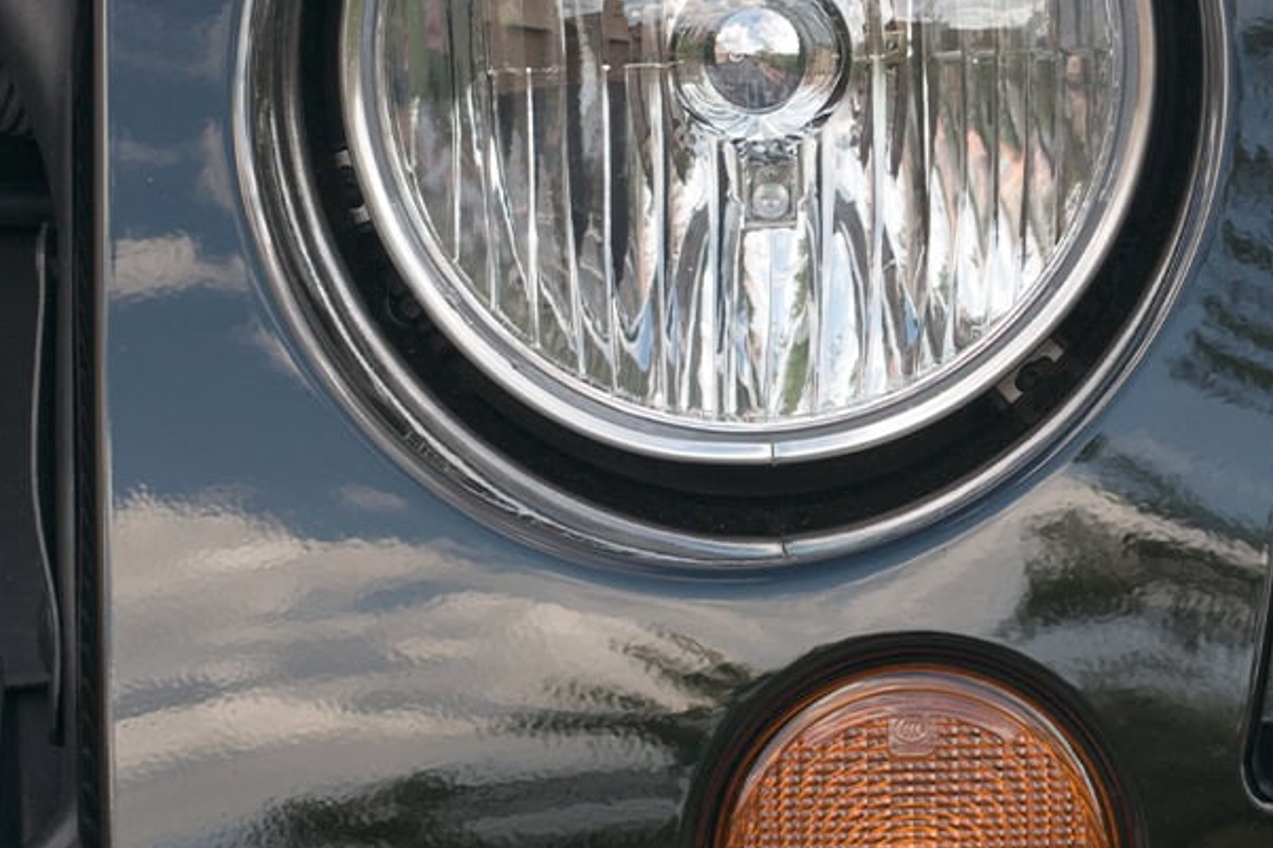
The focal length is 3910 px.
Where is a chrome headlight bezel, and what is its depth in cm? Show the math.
Pixel: (667, 487)
Opposite edges: (252, 227), (1219, 96)
Apparent size = sqrt((1219 - 252)**2 + (227 - 96)**2) = 976 px
Real size ~ 21.3 cm
Distance = focal length * real size / apparent size = 3910 * 21.3 / 976 = 85.3 cm
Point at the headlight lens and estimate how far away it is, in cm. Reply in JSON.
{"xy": [745, 58], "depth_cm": 84.7}
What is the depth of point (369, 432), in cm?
84.4
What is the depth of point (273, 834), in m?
0.836
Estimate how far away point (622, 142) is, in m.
0.853
